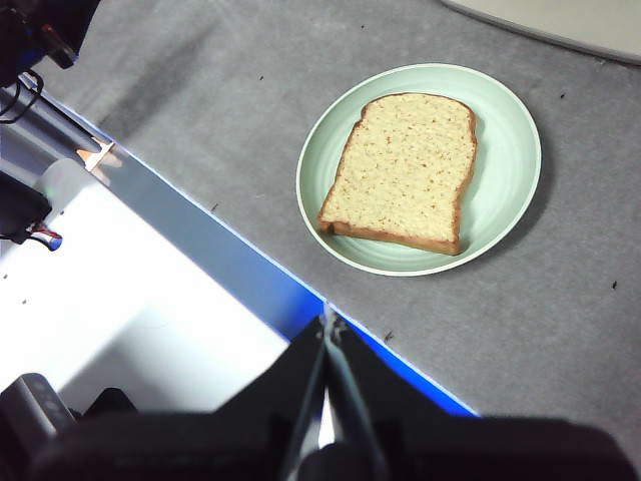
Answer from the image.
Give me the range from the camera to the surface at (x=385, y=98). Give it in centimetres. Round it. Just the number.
41

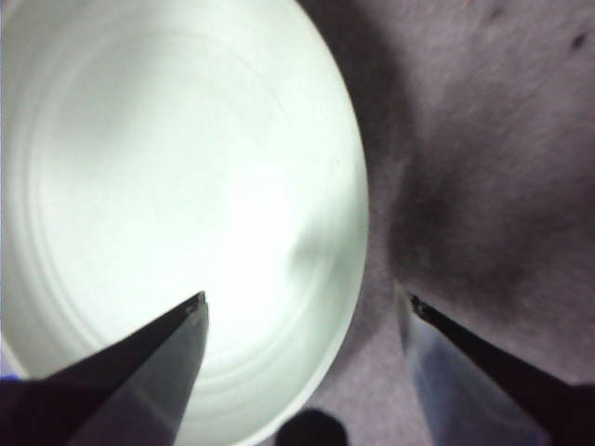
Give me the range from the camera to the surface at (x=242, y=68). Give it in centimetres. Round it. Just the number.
15

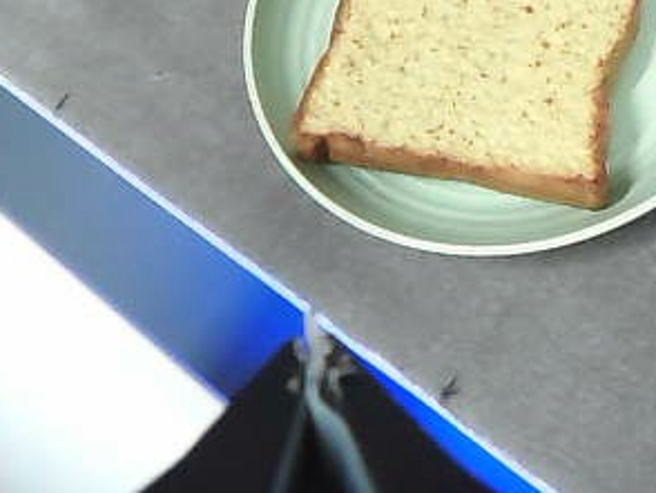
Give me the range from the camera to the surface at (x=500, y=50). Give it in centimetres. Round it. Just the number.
36

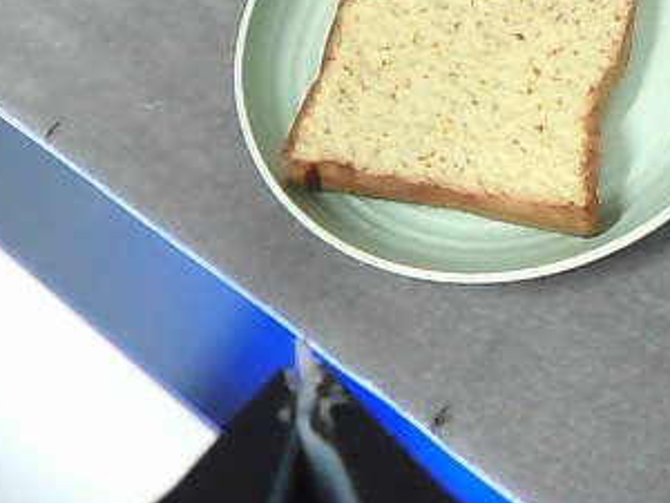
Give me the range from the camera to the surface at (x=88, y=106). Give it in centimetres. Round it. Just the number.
44

